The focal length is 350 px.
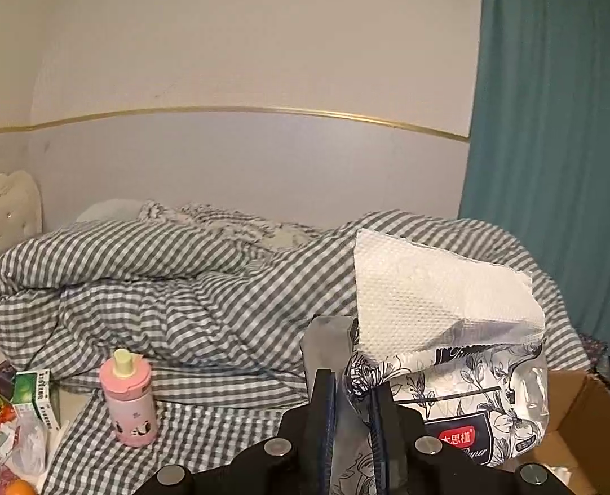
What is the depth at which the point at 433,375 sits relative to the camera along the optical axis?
11.8 centimetres

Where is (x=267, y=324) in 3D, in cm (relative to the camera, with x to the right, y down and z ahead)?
(-6.0, 11.9, 53.2)

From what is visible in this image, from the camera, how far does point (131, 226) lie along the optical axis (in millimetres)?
647

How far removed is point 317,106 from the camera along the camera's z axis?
128.3cm

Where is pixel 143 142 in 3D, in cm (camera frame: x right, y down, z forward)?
(-68.0, -45.1, 130.4)

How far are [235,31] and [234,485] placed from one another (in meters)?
1.500

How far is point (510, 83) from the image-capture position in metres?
1.256

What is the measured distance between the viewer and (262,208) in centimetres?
137.9

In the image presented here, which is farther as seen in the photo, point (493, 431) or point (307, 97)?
point (307, 97)

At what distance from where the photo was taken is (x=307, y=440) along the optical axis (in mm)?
77

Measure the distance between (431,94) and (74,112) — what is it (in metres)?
1.567

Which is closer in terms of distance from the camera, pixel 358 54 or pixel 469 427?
pixel 469 427

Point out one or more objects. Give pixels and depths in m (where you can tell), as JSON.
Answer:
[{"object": "rumpled checked duvet", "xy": [193, 295], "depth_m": 0.594}, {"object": "floral tissue pack", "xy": [475, 402], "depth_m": 0.119}, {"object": "pink bottle", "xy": [128, 402], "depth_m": 0.422}, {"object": "box", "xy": [605, 436], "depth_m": 0.332}, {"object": "green carton", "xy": [36, 393]}]

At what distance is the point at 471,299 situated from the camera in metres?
0.112

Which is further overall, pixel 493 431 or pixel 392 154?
pixel 392 154

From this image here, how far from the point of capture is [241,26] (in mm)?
1195

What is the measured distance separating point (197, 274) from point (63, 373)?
338 millimetres

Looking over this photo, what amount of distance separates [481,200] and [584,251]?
0.794 metres
